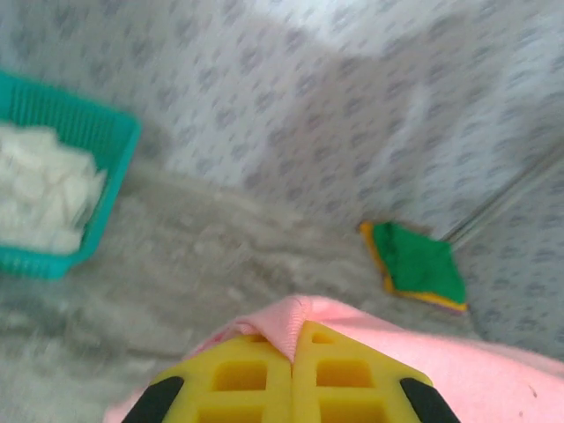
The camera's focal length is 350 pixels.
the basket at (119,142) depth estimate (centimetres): 65.0
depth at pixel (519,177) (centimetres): 91.2
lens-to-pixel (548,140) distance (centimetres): 84.9
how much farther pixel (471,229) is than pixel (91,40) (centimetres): 45.1
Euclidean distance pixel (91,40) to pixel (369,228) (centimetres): 74.0
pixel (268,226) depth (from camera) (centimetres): 78.8
